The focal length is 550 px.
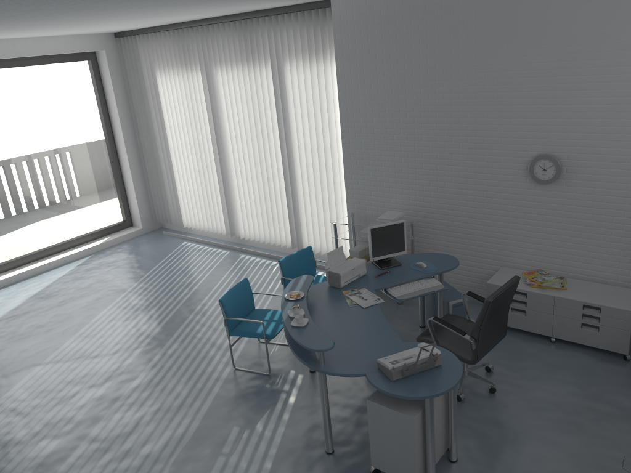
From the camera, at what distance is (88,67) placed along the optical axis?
8.44 meters

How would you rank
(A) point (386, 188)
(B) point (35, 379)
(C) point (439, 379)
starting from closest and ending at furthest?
(C) point (439, 379), (B) point (35, 379), (A) point (386, 188)

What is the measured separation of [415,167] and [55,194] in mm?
5602

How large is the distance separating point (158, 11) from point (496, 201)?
148 inches

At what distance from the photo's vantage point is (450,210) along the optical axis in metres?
5.73

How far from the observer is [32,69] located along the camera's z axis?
25.6ft

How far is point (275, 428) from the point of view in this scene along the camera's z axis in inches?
167

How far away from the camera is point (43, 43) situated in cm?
755

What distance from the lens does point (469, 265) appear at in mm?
5802

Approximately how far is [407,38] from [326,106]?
4.50 feet

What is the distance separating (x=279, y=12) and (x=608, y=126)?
375cm

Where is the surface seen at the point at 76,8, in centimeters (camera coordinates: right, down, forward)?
(-186, -177, 425)

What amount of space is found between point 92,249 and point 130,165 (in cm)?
148

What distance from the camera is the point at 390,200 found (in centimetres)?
616

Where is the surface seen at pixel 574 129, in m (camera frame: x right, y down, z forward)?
(2.25, -0.93, 4.74)

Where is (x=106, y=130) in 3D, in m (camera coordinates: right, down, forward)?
(-3.34, -1.69, 8.75)

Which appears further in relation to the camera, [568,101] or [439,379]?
[568,101]

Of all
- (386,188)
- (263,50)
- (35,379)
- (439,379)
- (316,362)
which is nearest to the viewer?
(439,379)

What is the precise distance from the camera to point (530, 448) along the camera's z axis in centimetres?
380

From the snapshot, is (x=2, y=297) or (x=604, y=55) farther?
(x=2, y=297)

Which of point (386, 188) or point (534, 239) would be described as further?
point (386, 188)

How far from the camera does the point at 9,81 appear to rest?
759 centimetres

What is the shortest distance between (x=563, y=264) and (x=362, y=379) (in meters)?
2.21
